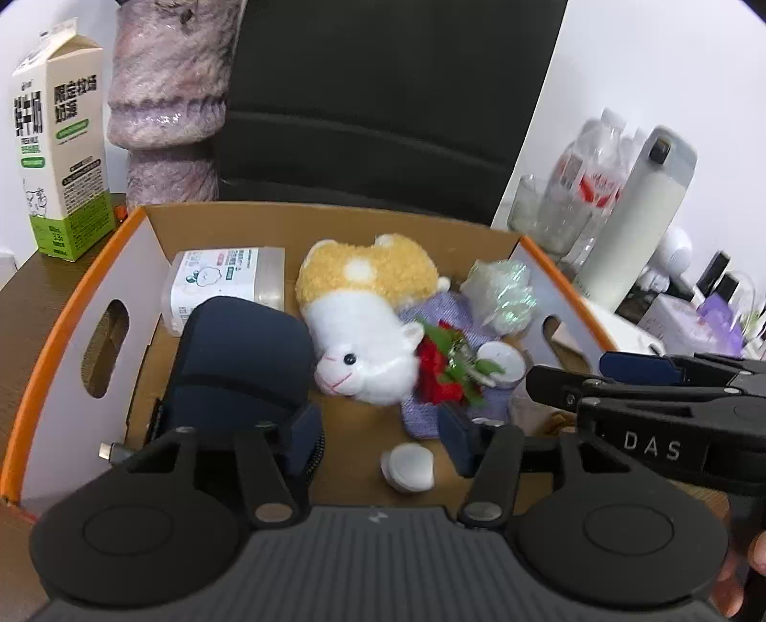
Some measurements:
**What's the camera's distance to the red flower?
[A] 20.7 cm [B] 30.0 cm**
A

**From this photo, how wide is the small white round case?
[A] 2.9 cm [B] 1.3 cm [C] 1.9 cm [D] 4.4 cm**
A

